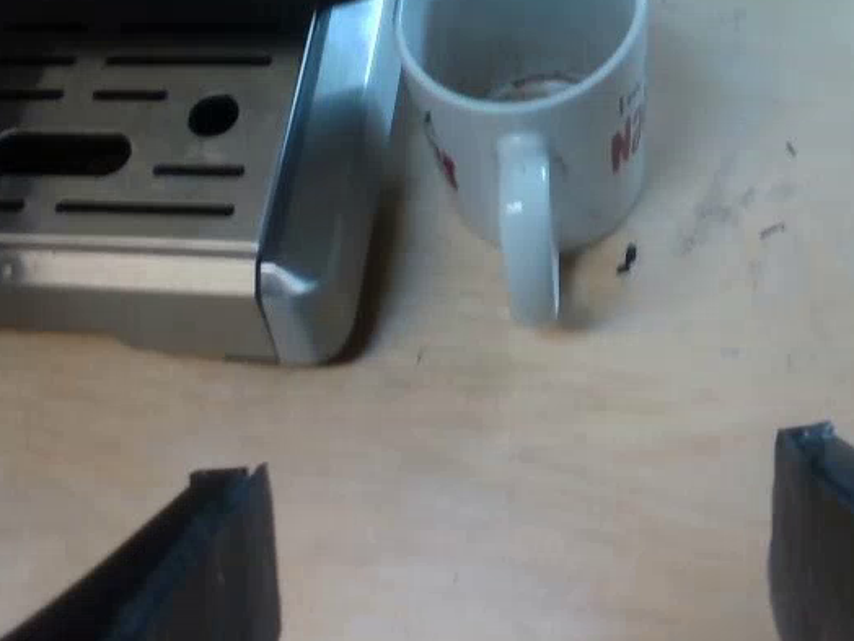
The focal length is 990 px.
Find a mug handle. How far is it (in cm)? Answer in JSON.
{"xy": [527, 221], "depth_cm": 30.8}
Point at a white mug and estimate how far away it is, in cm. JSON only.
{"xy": [523, 5], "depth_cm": 36.8}
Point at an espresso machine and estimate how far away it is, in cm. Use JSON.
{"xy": [183, 59], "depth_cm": 38.0}
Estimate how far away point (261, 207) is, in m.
0.346
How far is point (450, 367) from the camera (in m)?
0.374
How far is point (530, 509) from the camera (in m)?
0.347
